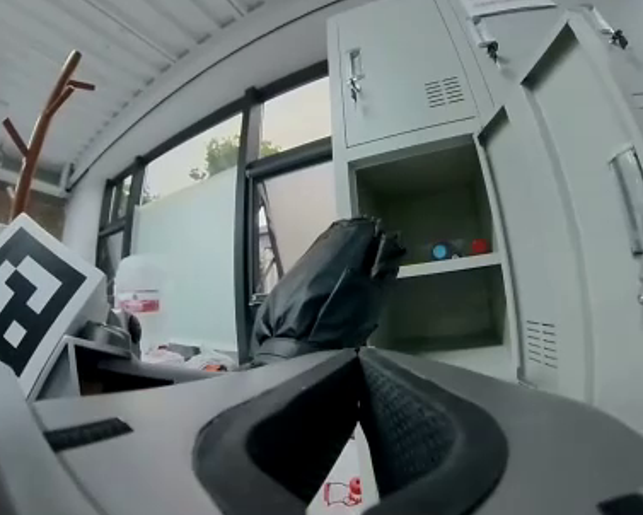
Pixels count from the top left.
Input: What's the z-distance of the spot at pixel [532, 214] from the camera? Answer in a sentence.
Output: Measured from the camera, the spot at pixel [532, 214] is 0.267 meters away.
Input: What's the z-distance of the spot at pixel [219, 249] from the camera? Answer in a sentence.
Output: Measured from the camera, the spot at pixel [219, 249] is 1.700 meters away.
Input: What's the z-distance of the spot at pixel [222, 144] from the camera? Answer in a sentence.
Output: Measured from the camera, the spot at pixel [222, 144] is 1.883 meters away.
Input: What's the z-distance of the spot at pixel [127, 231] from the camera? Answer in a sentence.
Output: Measured from the camera, the spot at pixel [127, 231] is 2.397 meters away.
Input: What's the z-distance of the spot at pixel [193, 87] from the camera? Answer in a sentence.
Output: Measured from the camera, the spot at pixel [193, 87] is 1.709 meters away.
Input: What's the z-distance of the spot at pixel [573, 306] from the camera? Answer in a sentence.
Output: Measured from the camera, the spot at pixel [573, 306] is 0.202 meters away.
